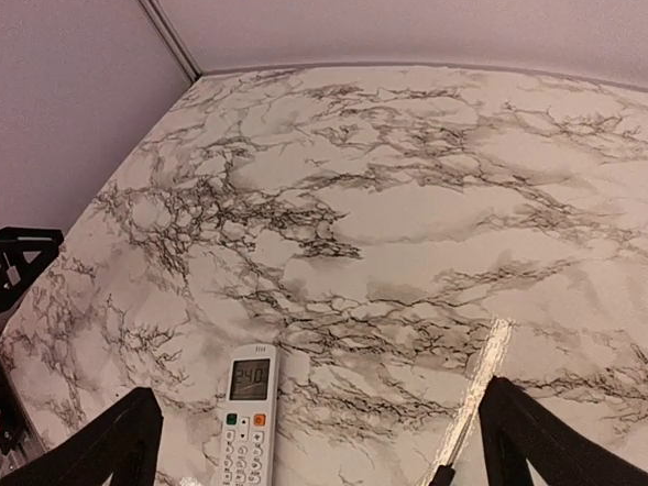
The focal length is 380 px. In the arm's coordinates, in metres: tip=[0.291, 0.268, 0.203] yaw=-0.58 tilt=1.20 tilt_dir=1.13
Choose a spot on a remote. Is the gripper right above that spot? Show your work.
Remote: pixel (250, 422)
Going straight down, the gripper lands at: (411, 454)
Gap right in the image: about -0.120 m
Gap up in the image: about 0.031 m
Image right, in the arm's axes = (cos(yaw), sin(yaw)) = (cos(-0.58), sin(-0.58)) = (0.836, -0.548)
Image up, in the arm's axes = (-sin(yaw), cos(yaw)) = (0.548, 0.836)
Move = gap right * image right + gap up * image up = -0.120 * (0.836, -0.548) + 0.031 * (0.548, 0.836) = (-0.083, 0.092) m
Goal = tip + move = (0.291, 0.268) + (-0.083, 0.092) = (0.208, 0.360) m
Length of the move = sqrt((-0.083)^2 + 0.092^2) = 0.124 m
Lined up (within 0.02 m)? 0.124 >= 0.02, so no
